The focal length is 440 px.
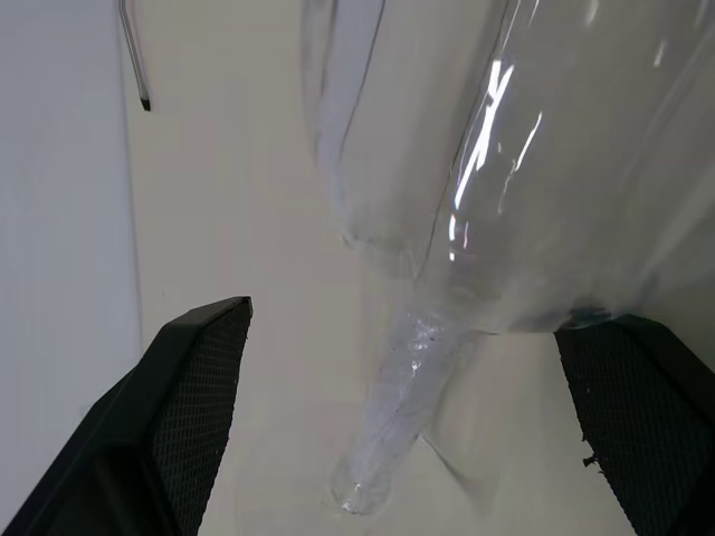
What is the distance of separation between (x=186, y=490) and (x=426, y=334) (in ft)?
0.255

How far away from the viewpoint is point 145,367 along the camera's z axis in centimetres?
6.5

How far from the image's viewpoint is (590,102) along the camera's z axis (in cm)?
9.6

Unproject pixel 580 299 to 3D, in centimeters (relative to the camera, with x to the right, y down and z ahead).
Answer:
(4.5, 0.6, 8.7)

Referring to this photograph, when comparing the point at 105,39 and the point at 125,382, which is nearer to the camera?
the point at 125,382

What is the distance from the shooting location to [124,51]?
1.300 ft

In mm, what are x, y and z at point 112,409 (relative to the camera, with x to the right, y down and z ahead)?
(-32, 19, 59)

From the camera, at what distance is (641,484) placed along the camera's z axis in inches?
2.75

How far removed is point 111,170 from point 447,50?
42.6 cm

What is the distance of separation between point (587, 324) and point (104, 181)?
478 mm

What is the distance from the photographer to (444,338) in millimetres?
121

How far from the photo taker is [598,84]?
96 mm

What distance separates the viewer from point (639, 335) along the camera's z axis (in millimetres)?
72

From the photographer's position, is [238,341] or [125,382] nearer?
[125,382]

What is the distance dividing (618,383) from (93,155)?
0.482 m

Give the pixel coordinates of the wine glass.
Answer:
(536,169)

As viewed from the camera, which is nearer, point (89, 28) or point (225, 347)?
point (225, 347)

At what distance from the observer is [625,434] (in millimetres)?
74
